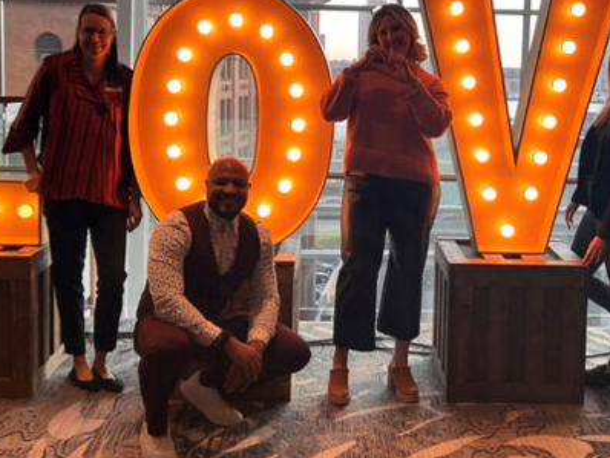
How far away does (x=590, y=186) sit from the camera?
395 centimetres

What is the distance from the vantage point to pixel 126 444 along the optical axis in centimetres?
339

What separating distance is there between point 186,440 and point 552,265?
1.66 meters

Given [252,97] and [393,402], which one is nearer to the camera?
[393,402]

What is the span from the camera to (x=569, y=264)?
370cm

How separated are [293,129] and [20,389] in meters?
1.59

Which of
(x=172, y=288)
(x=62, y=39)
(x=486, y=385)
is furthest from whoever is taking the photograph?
(x=62, y=39)

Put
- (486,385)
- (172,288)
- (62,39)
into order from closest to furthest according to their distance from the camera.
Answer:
(172,288), (486,385), (62,39)

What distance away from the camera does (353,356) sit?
445 cm

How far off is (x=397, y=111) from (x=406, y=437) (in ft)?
4.30

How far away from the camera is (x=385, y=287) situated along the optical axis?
12.9 ft

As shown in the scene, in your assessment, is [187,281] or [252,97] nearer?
[187,281]

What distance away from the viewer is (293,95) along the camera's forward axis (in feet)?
12.3

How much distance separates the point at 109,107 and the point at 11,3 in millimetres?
6396

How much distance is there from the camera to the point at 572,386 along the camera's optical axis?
12.4 feet

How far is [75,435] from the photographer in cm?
349

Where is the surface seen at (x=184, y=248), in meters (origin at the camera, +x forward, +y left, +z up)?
(3.23, 0.43, -0.07)

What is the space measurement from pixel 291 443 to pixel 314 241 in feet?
22.4

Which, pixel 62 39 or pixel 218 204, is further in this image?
pixel 62 39

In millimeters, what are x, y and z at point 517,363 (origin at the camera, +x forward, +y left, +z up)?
(3778, -922, -581)

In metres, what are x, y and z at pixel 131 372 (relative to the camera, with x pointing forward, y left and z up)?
(4.17, 0.80, -0.66)

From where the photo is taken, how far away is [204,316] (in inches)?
130

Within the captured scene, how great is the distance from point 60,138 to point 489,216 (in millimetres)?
1881
